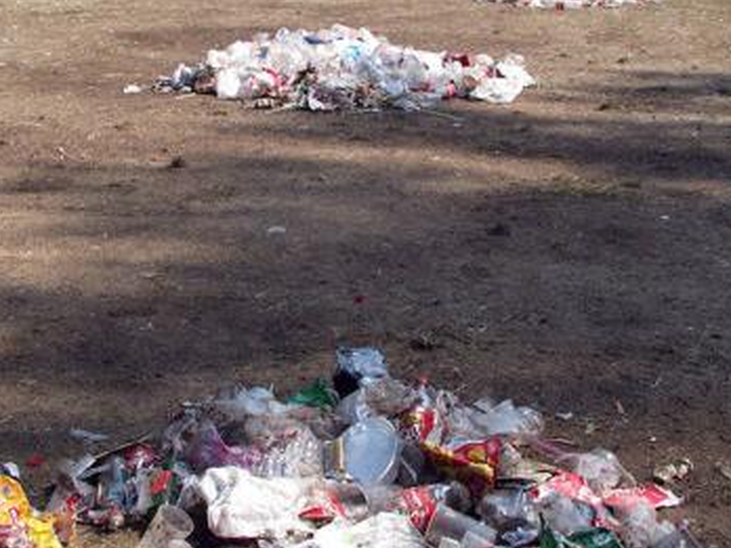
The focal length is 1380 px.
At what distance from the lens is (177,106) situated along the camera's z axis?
10.6 metres

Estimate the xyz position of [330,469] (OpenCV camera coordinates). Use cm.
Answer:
(-12, 65, 460)

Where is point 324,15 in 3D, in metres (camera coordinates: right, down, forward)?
(-0.44, -2.80, 14.87)

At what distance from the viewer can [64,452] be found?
190 inches

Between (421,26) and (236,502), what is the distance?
1059 centimetres

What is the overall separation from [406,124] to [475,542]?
6150 millimetres

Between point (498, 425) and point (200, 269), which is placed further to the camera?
point (200, 269)

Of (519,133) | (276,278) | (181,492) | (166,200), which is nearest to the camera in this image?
(181,492)

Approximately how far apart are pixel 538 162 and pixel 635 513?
493cm

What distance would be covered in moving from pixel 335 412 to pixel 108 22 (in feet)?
35.0

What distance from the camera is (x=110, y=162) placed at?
888 centimetres

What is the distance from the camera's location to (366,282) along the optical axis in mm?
6659

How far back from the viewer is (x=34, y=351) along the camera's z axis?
5751 millimetres

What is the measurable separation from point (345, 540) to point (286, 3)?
12.4m

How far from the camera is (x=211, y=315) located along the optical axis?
20.3ft

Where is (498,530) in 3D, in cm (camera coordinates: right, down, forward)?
(41, 79, 430)

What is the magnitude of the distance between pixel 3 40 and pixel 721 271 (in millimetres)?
8831

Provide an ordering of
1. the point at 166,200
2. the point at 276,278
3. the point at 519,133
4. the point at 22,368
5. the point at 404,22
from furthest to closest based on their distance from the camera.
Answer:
the point at 404,22 > the point at 519,133 > the point at 166,200 > the point at 276,278 > the point at 22,368

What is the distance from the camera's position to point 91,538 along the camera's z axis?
4.32 meters

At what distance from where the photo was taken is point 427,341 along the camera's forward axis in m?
5.89

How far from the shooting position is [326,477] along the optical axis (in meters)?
4.55

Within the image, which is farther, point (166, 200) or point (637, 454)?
point (166, 200)
